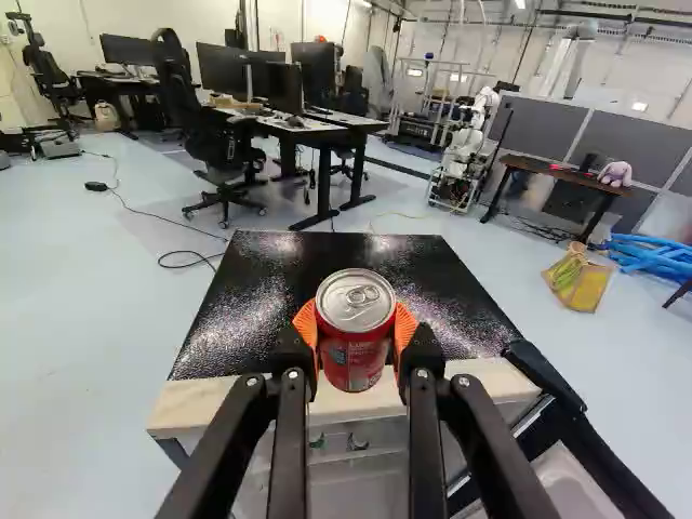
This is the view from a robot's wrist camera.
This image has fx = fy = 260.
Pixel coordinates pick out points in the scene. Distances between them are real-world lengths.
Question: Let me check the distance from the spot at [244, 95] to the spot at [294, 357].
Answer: Around 2.90 m, point to point.

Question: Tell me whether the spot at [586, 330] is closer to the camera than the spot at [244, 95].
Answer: yes

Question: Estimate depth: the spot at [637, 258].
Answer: Estimated at 2.39 m.

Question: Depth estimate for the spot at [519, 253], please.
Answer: Its depth is about 2.36 m.

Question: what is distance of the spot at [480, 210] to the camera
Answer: The spot at [480, 210] sits about 3.15 m away.

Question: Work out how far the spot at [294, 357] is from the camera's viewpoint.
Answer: I'd say 0.14 m.

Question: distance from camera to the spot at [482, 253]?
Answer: Around 2.27 m.

